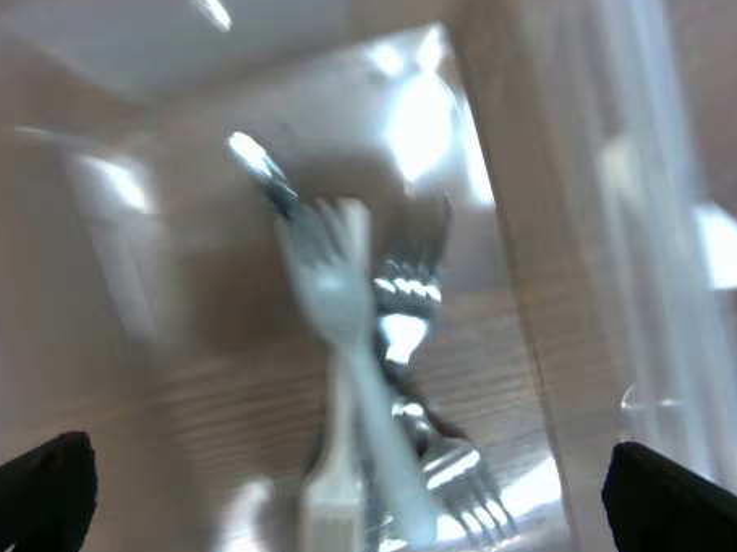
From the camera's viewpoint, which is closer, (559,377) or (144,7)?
(144,7)

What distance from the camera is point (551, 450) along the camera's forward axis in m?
0.24

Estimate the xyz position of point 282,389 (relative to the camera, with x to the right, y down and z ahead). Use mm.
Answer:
(-38, 50, 232)

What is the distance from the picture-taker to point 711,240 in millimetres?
221

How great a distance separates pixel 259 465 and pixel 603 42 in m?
0.23

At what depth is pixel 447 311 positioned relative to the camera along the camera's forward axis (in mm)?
227

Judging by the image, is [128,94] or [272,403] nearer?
[128,94]

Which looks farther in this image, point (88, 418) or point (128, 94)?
point (88, 418)

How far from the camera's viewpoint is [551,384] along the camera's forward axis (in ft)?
0.76

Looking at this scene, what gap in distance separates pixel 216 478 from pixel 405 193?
0.15 metres

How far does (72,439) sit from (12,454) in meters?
0.20

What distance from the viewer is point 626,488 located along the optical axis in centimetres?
9.0

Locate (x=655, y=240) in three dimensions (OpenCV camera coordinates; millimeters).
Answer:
(119, -15, 221)

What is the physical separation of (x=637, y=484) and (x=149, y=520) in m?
0.23

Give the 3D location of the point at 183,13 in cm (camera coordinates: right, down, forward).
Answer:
(-7.3, -10.4, 20.5)

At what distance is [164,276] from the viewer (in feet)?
0.73

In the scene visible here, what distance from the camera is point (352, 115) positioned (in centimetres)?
21.1

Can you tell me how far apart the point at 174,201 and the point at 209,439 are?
107 mm

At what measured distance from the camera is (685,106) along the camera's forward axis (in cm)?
21.1

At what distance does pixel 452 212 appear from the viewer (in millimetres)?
219

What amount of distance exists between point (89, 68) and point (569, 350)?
0.23 meters
